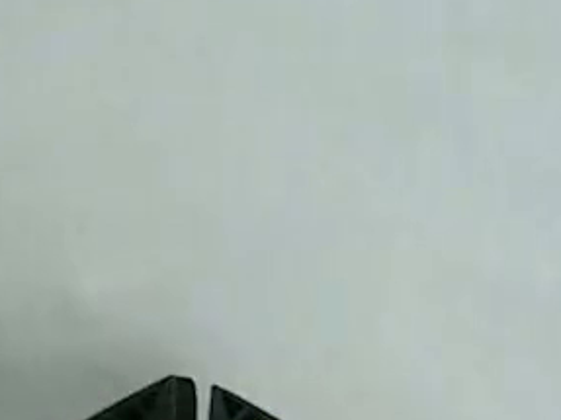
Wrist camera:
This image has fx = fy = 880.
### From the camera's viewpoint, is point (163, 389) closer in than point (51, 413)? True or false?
True

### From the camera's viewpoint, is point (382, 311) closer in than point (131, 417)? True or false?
False

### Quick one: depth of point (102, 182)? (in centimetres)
It's roughly 15.5 centimetres from the lens.

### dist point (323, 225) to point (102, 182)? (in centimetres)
Around 4.0 centimetres.

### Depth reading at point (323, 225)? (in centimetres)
I'd say 15.6 centimetres.

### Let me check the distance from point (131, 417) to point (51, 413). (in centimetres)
I get 3.4 centimetres.

